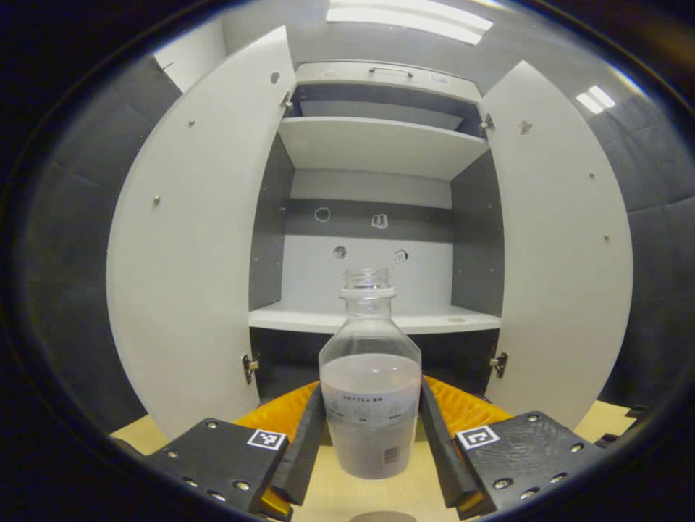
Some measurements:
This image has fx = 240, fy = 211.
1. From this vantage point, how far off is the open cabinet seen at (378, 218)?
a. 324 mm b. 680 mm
b
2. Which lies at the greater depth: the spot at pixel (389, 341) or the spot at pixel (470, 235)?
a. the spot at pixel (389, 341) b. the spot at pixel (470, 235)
b
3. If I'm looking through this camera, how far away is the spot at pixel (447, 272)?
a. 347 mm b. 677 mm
b
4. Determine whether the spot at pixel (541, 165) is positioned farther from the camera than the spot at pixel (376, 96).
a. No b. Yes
a
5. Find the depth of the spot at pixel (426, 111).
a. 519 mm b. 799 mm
a
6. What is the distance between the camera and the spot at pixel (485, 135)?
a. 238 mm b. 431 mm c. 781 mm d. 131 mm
b
